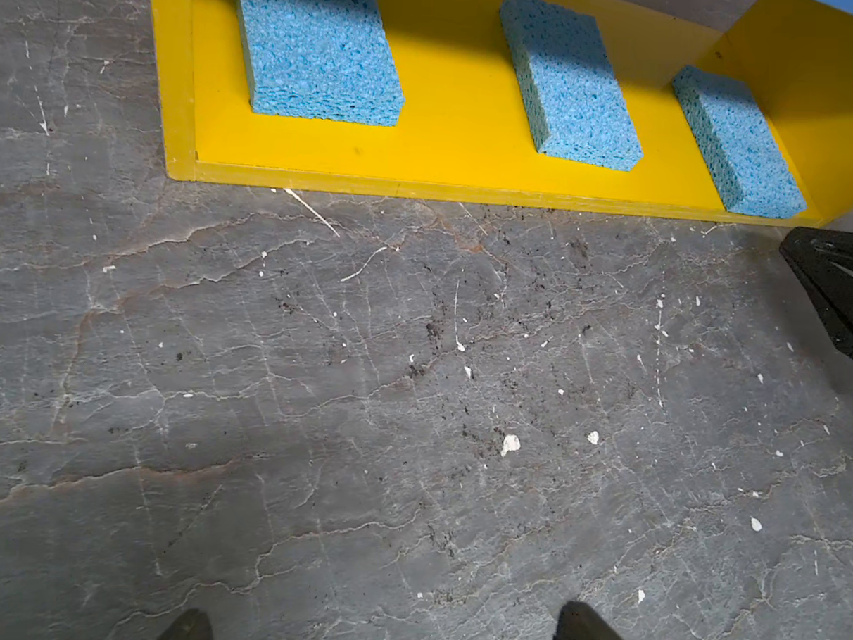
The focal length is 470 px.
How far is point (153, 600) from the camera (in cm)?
15.9
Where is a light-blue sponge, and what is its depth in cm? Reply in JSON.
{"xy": [756, 185], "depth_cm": 34.5}
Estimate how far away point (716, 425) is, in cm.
28.1
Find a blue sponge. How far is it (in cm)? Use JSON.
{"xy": [582, 126], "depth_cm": 29.1}
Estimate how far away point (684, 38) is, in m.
0.409
